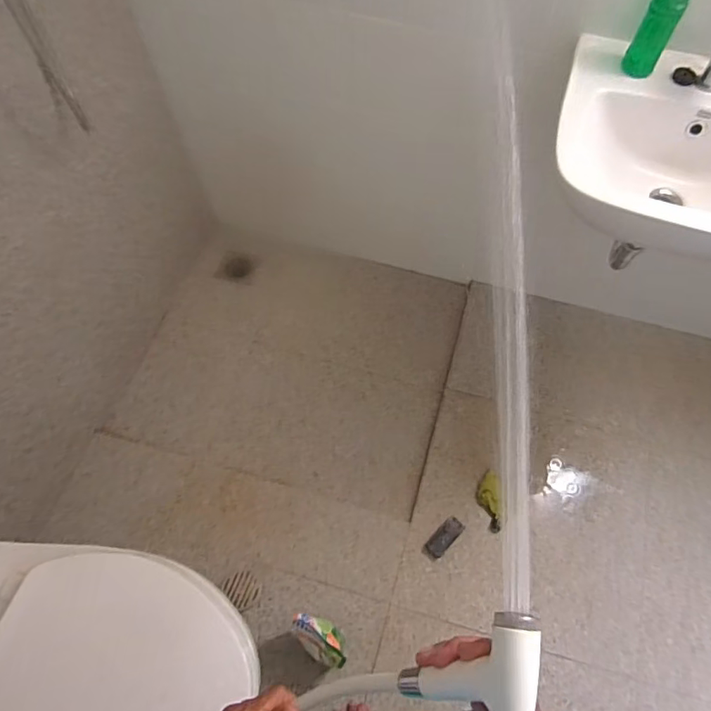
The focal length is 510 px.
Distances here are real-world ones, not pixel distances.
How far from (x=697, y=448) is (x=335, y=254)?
1.238m

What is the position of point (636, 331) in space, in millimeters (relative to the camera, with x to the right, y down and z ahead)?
(882, -71, 1516)

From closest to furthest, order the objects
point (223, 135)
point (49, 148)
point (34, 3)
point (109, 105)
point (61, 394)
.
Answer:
1. point (34, 3)
2. point (49, 148)
3. point (109, 105)
4. point (61, 394)
5. point (223, 135)

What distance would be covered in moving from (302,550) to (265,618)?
173mm

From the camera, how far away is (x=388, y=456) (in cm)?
142.5

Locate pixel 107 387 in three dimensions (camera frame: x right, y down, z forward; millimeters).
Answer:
(-699, 98, 1512)

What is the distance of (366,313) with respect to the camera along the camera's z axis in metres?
1.635

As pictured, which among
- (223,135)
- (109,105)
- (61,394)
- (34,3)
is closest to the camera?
(34,3)

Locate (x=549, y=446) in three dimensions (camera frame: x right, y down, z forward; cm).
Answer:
(55.8, 26.1, 139.4)

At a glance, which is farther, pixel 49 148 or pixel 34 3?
pixel 49 148

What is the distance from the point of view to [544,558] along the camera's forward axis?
4.139 ft

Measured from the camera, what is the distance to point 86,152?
1.196 meters

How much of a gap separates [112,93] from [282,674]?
1.355 metres

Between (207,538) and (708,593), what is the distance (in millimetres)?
1274

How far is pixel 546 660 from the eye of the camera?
45.36 inches

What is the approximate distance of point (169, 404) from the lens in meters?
1.489

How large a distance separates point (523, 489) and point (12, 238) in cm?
113.3

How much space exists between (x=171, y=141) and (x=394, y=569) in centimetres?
132.1

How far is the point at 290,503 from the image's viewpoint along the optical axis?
4.415 ft

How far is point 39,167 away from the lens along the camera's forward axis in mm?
1085

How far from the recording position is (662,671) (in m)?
1.106

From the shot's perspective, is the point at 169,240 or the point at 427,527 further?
the point at 169,240
